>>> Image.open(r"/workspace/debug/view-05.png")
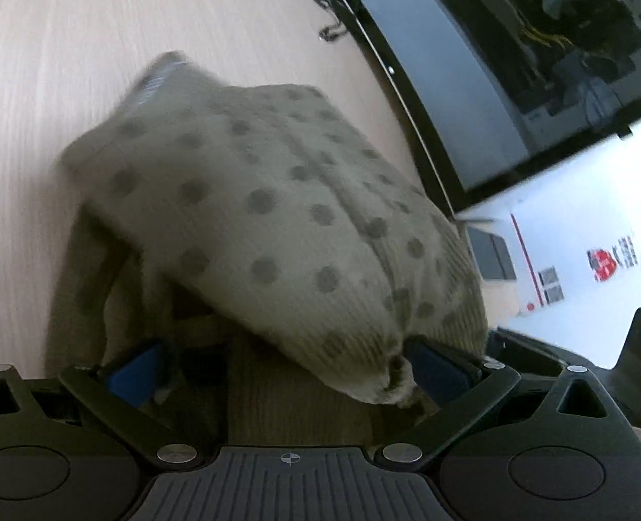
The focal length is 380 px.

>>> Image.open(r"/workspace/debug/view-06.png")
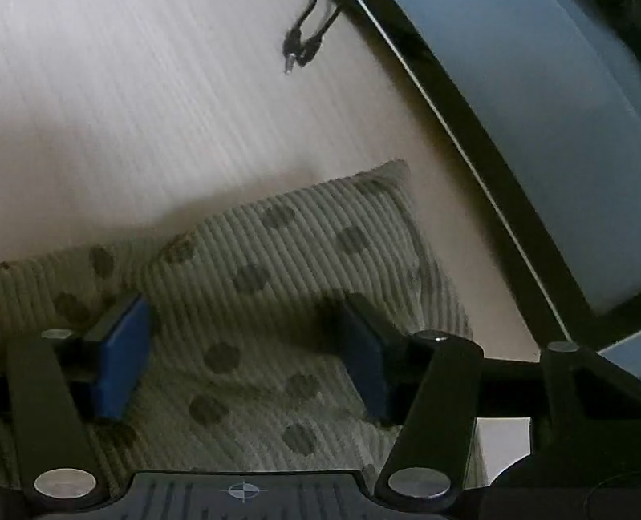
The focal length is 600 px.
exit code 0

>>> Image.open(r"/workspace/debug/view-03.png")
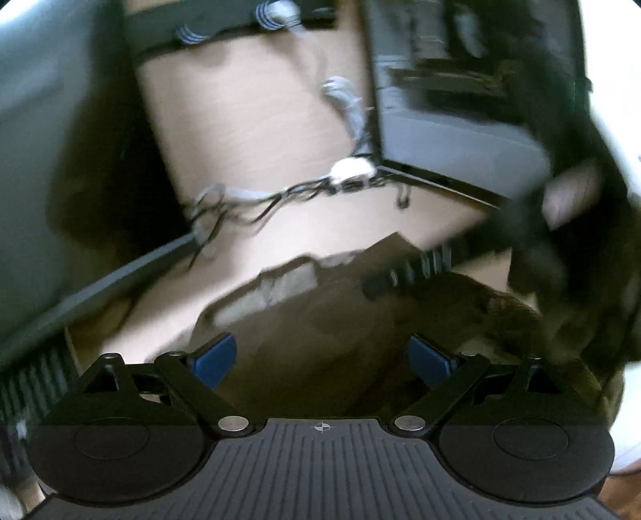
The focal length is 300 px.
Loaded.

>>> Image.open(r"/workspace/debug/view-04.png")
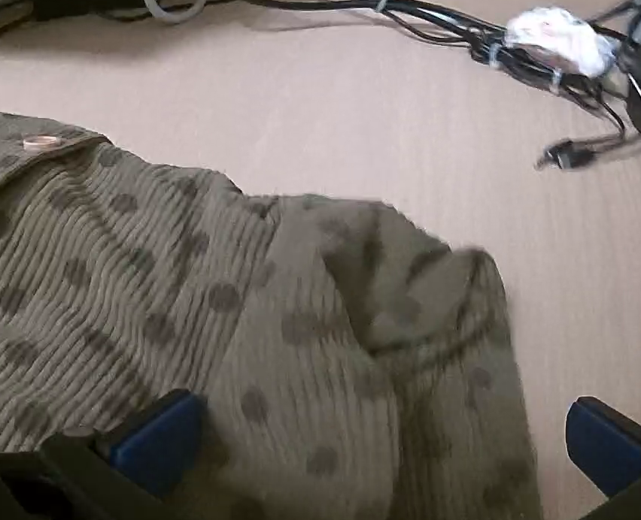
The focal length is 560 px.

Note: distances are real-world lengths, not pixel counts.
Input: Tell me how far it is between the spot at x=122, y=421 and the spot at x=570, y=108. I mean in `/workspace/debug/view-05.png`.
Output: Estimated: 39.0 cm.
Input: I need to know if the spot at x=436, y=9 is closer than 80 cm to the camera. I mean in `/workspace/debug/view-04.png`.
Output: yes
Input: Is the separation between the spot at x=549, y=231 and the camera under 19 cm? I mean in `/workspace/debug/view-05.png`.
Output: no
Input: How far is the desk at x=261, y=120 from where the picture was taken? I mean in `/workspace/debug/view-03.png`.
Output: About 43.5 cm from the camera.
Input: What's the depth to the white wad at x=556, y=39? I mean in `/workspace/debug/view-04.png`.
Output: Close to 33.5 cm.
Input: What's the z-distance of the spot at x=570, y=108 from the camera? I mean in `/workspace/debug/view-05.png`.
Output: The spot at x=570, y=108 sits about 27.9 cm away.
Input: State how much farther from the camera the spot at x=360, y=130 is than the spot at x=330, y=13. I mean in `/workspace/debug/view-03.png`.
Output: 14.4 cm more distance.
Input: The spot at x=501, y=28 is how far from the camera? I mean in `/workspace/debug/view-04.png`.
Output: The camera is 38.0 cm from the spot at x=501, y=28.
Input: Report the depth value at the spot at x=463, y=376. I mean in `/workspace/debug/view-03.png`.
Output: Maybe 7.9 cm.
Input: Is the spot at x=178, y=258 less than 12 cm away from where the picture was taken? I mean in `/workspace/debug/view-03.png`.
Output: no
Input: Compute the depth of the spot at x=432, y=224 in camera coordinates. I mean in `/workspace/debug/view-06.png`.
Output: Depth: 33.3 cm.
